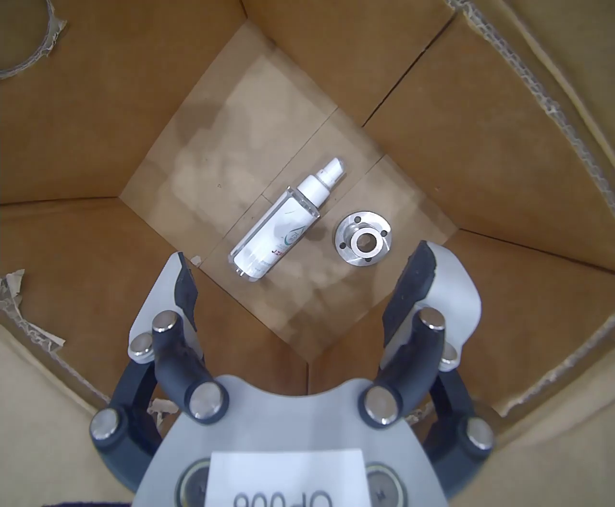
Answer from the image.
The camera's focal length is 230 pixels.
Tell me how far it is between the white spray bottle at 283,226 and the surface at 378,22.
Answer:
5.8 inches
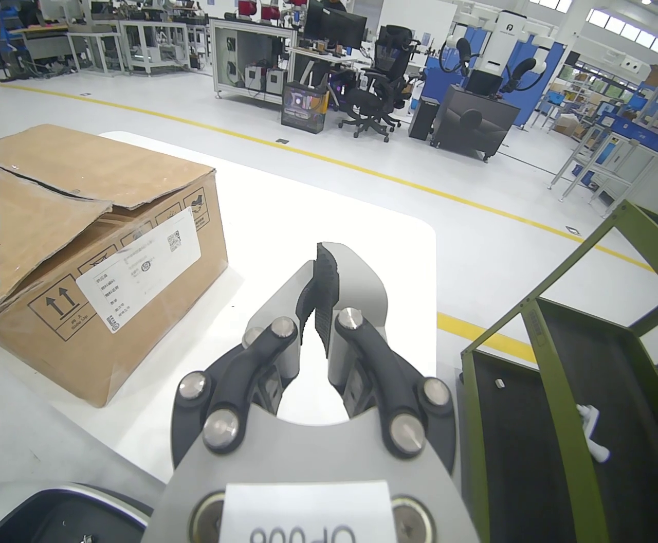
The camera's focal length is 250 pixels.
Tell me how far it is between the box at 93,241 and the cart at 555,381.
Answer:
34.5 inches
